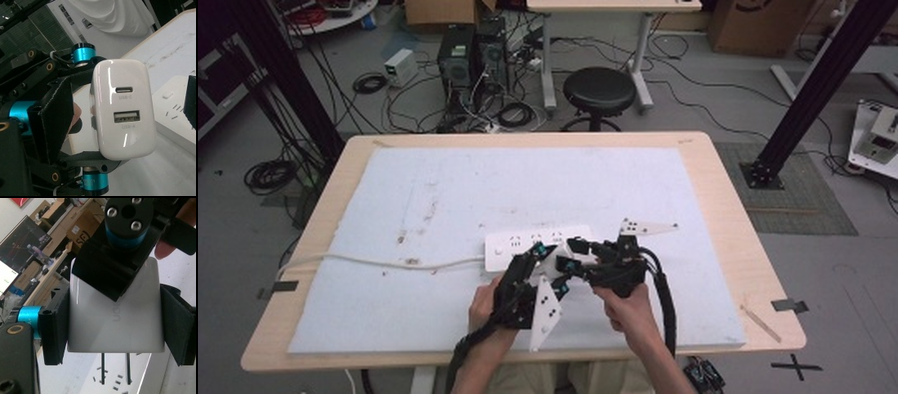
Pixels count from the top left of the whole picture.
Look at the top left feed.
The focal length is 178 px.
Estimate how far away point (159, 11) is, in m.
1.694
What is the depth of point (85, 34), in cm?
156.6
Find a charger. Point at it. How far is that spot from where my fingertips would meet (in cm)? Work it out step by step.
Where the fingertips would meet: pixel (128, 111), depth ≈ 11.2 cm
Charger: pixel (123, 110), depth ≈ 8.4 cm
Forward = object depth - fingertip depth = 8.4 - 11.2 = -2.8 cm
Right of the fingertips ≈ -0.5 cm
Down from the fingertips ≈ -0.2 cm
Straight-line distance = sqrt(forward^2 + right^2 + down^2) = sqrt((-2.8)^2 + (-0.5)^2 + (-0.2)^2) = 2.9 cm
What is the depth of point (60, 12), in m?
1.433
